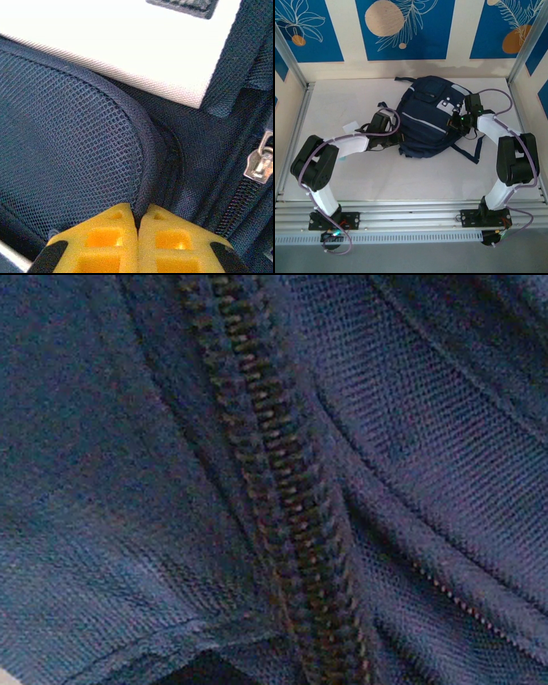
The z-distance from the camera to the spot at (506, 483) is 10.7 cm.
The raised dark coil zipper located at (271, 464) and the spot at (268, 400) are 0.7 cm apart.
The depth of the raised dark coil zipper located at (271, 464) is 7.1 cm.
In this photo, of the spot at (268, 400) and the spot at (252, 663), the one closer to the camera is the spot at (268, 400).
